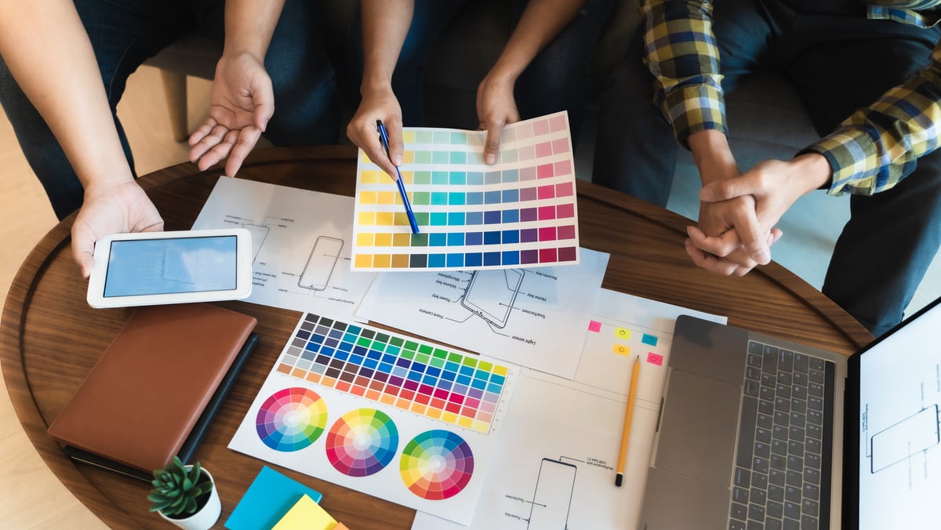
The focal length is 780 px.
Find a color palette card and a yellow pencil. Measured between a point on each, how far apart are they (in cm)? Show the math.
Color palette card: at (381, 415), depth: about 86.3 cm
Yellow pencil: at (627, 422), depth: about 85.8 cm
Gap across the image: about 27.3 cm
Depth gap = 86.3 - 85.8 = 0.5 cm
Distance = sqrt(gap across the image^2 + depth gap^2) = sqrt(27.3^2 + 0.5^2) = 27.3 cm
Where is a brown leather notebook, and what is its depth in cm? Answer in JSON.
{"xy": [152, 384], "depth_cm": 85.2}
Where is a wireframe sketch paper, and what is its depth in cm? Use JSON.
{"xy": [497, 309], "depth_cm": 96.0}
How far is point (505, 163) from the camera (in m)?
1.019
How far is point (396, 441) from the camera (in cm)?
84.3
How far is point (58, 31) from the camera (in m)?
1.021
